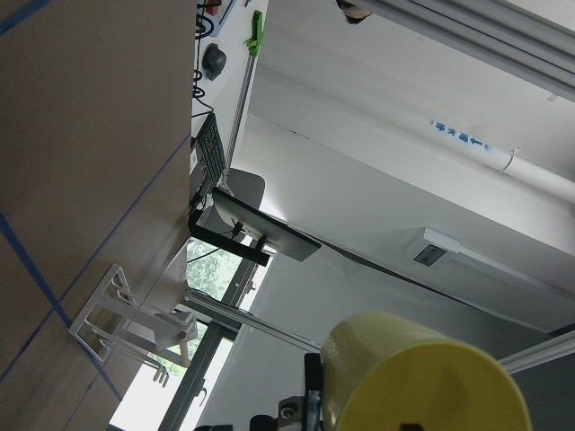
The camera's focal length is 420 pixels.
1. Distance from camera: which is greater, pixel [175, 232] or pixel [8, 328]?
pixel [175, 232]
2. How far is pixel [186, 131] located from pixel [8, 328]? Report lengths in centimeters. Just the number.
44.6
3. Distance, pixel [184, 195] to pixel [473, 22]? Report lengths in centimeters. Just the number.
68.8
